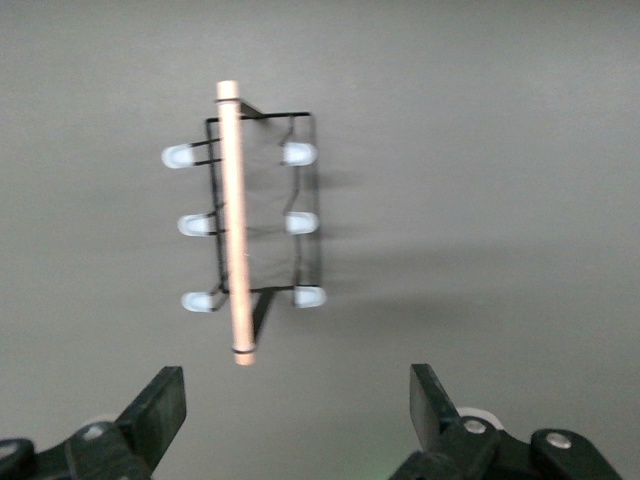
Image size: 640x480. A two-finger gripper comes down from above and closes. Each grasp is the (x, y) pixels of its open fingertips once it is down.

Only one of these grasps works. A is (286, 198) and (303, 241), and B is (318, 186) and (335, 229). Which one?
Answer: A

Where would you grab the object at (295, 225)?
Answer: [[301, 198], [302, 238]]

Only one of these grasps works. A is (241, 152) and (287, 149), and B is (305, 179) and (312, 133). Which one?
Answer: B

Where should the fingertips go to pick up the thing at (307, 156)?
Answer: [[278, 154], [323, 154]]

